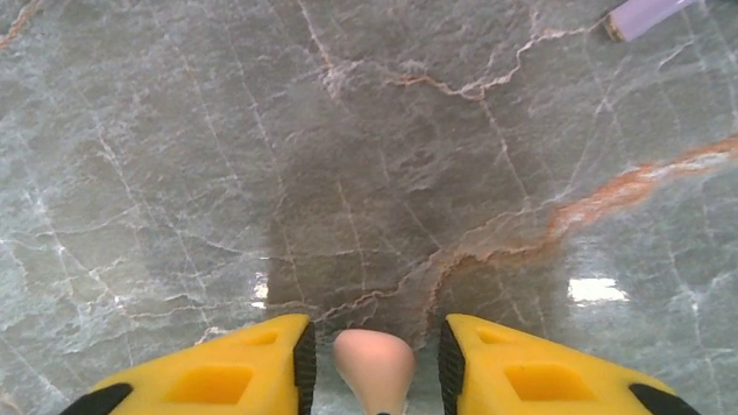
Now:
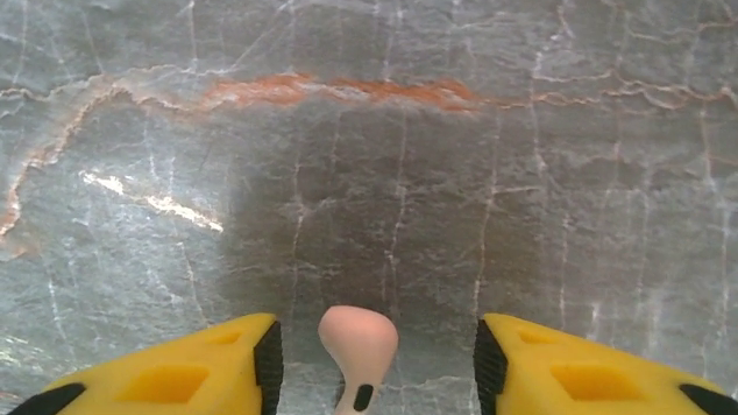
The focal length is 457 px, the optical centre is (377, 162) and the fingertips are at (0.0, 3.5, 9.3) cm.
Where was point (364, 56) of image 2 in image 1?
[708, 117]
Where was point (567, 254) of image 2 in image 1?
out of view
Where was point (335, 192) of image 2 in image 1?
[725, 266]
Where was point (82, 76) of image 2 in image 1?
[422, 258]
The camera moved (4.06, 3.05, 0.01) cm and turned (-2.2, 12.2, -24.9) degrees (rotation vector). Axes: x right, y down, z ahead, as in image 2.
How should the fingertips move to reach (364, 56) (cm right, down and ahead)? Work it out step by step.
Match in image 1: (708, 117)
Lens distortion: small
Corrected for the turn = (708, 117) rotated by (2.2, -12.2, 24.9) degrees = (573, 214)
Shift in x = 573 - 364 = 209 px
Pixels from centre = 573 - 377 = 196 px
Depth = (focal length * move right - pixels from centre * move ahead) / shift = (457 * 4.06 - 196 * 0.01) / 209 = (1855.42 - 1.96) / 209 = 1853.46 / 209 = 8.9 cm
Right of the camera = (x - centre x) * depth / focal length = (364 - 377) * 8.9 / 457 = -0.3 cm
Down from the camera = (y - centre y) * depth / focal length = (56 - 162) * 8.9 / 457 = -2.1 cm
From the fingertips = (right, down, depth) - fingertips = (-0.3, -2.1, 8.9) - (0.0, 3.5, 9.3) = (-0.3, -5.6, -0.4) cm
Between the fingers? no
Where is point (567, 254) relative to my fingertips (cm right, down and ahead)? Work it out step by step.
Match in image 1: out of view, so can't triangulate
Depth by eye ~ 9.6 cm
Right of the camera = (x - centre x) * depth / focal length = (567 - 377) * 9.6 / 457 = 4.0 cm
Down from the camera = (y - centre y) * depth / focal length = (254 - 162) * 9.6 / 457 = 1.9 cm
From the fingertips = (right, down, depth) - fingertips = (4.0, 1.9, 9.6) - (0.0, 3.5, 9.3) = (4.0, -1.6, 0.3) cm
Between the fingers? maybe
